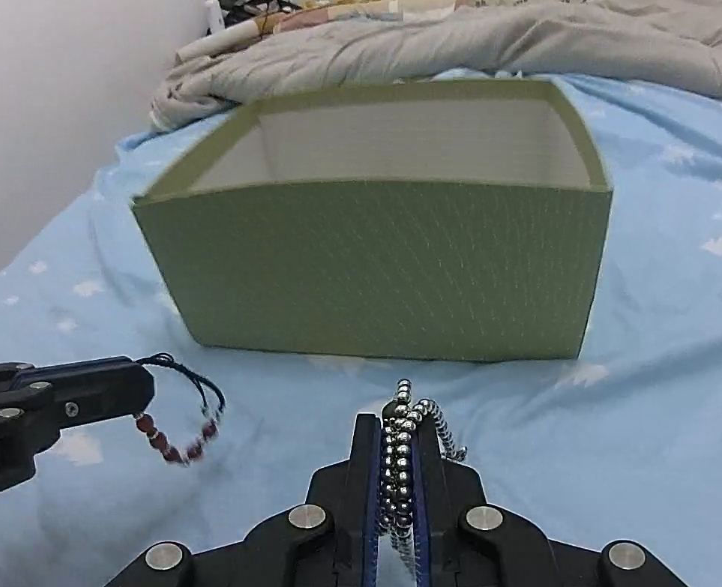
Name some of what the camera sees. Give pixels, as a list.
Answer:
- silver ball-chain necklace (403, 454)
- white wall (19, 34)

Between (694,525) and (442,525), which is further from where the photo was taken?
(694,525)

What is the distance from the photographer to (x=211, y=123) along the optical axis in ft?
2.44

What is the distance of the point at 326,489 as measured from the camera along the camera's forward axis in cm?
8.6

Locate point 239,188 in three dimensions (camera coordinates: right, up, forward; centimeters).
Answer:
(-5.8, 5.0, 21.2)

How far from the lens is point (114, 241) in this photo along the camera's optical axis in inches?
17.35

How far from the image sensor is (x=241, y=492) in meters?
0.21

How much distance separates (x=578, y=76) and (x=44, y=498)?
2.665 feet

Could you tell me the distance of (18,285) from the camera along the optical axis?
0.44m

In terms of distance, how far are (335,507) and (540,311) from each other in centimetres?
16.4

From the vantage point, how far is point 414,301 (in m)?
0.23

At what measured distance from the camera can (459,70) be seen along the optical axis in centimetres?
67.2

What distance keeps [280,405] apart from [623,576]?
0.21 metres

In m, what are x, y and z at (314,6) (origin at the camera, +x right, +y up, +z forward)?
(-0.192, 1.100, 1.515)

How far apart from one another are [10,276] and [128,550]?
0.46 metres

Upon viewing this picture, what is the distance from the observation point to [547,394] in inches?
8.47

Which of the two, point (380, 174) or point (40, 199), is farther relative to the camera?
point (40, 199)

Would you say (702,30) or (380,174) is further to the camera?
(702,30)
